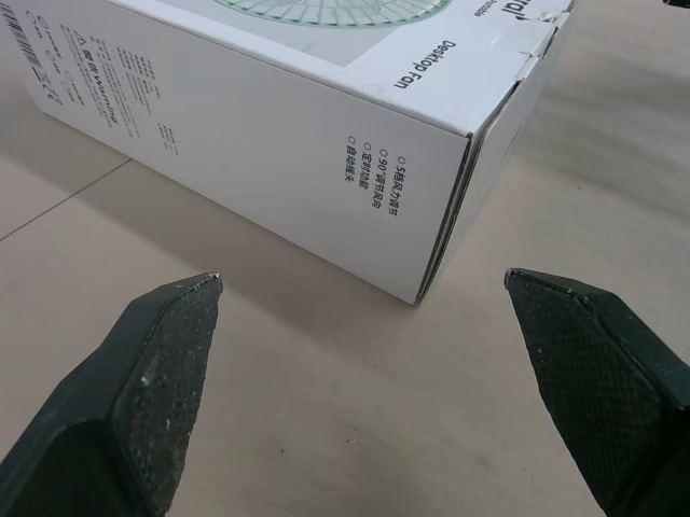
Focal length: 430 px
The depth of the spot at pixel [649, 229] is 23.5 cm.
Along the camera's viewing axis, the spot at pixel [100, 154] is 24.0 cm out.
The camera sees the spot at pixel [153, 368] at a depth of 6.5 cm.
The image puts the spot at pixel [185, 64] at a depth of 16.1 cm.
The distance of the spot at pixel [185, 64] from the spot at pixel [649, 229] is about 24.8 cm.
